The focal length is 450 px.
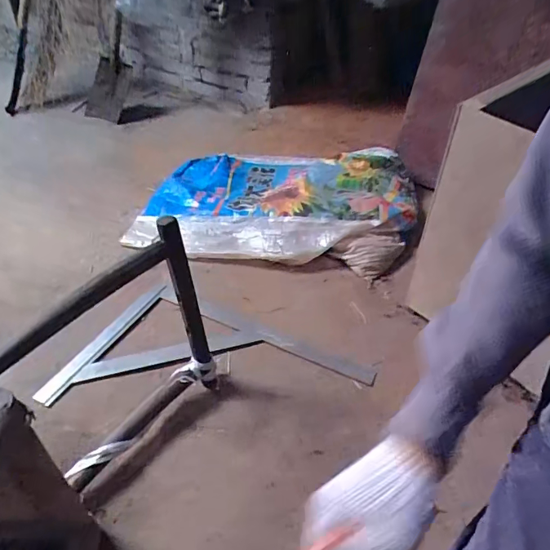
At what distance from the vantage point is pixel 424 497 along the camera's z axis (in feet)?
1.174

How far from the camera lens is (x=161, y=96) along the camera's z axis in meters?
1.990

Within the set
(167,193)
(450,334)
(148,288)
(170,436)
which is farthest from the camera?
(167,193)

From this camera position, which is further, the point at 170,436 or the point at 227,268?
the point at 227,268

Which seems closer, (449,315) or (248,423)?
(449,315)

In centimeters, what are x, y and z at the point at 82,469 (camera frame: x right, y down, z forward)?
(-32.3, 32.6, 76.0)

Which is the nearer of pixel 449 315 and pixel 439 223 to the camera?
pixel 449 315

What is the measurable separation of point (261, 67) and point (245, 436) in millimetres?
1457

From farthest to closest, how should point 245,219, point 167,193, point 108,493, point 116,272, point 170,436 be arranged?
point 167,193 → point 245,219 → point 170,436 → point 108,493 → point 116,272

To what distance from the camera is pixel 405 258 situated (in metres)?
1.236

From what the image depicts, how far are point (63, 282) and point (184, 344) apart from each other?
42.2cm

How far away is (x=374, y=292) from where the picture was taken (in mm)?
1179

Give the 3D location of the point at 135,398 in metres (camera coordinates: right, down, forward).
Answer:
(-0.284, 0.253, 0.929)

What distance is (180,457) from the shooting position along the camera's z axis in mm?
833

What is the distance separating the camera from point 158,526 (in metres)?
0.732

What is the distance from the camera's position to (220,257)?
123.7cm

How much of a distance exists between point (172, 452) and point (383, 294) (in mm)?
637

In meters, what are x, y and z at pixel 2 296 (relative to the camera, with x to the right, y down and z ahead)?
(-0.621, 0.049, 1.036)

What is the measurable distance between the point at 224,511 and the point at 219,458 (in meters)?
0.099

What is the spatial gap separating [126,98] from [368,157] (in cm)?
114.2

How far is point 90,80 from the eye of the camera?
1947 millimetres

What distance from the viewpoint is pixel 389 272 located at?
122.4cm

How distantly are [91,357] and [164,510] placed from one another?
392mm
